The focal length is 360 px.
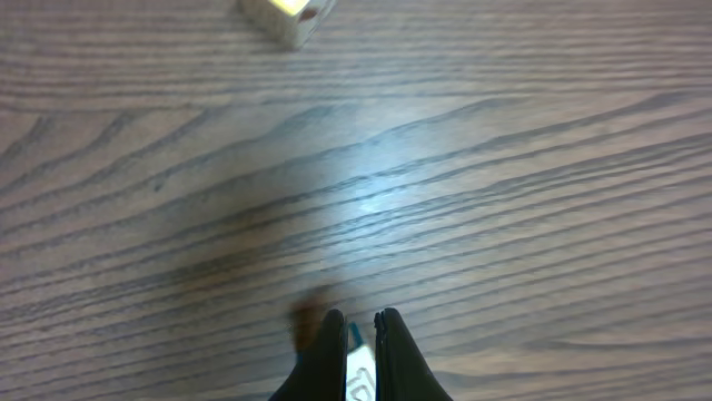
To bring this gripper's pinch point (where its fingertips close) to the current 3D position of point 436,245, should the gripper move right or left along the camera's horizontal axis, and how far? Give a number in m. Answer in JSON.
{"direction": "right", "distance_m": 0.038}

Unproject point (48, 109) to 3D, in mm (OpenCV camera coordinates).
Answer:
(-128, -38, 148)

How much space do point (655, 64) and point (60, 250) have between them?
0.979 feet

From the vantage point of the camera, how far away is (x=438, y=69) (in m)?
0.173

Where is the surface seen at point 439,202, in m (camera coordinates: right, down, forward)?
(0.038, 0.000, 0.170)

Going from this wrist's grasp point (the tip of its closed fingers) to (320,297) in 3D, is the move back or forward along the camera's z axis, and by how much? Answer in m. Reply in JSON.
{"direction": "forward", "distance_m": 0.065}

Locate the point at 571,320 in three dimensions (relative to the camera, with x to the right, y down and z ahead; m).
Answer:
(0.105, 0.059, 0.177)

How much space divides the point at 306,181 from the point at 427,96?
2.75 inches

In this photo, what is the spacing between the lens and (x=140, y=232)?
0.151 meters

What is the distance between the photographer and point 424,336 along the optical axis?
0.166 meters

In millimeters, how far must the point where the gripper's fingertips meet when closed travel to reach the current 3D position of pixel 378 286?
70

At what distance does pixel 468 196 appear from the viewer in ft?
0.564

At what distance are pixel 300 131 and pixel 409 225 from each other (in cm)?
6.5

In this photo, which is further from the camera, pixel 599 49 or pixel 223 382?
pixel 599 49

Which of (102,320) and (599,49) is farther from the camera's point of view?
(599,49)

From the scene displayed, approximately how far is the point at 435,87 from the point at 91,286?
17.3 cm

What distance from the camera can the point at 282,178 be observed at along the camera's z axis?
160 mm

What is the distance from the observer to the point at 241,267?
6.14 inches

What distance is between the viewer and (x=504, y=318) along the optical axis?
172mm

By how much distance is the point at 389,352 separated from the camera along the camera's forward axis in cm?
7.1

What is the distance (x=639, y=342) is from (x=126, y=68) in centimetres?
27.6

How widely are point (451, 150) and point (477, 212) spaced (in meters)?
0.032

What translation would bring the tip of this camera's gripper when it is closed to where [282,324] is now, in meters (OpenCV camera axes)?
(-0.032, 0.020, 0.062)

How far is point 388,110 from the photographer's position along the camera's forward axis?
16.8 cm
